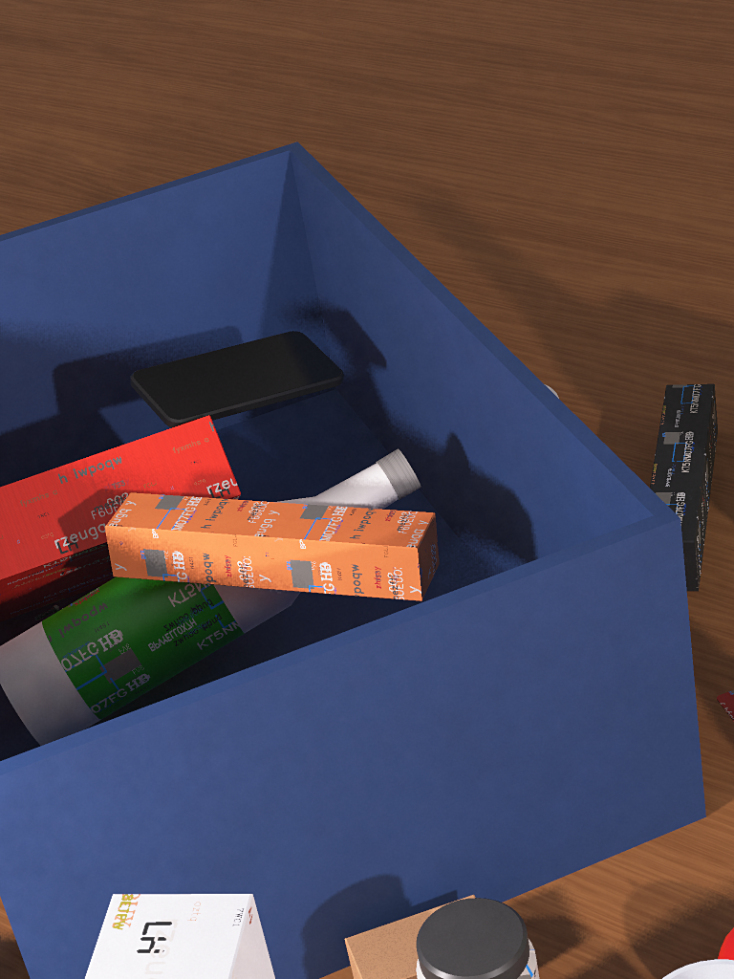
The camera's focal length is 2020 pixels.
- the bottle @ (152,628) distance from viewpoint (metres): 1.30
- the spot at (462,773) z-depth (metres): 1.11
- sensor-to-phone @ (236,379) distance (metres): 1.43
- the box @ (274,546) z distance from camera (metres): 1.25
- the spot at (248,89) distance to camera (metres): 2.23
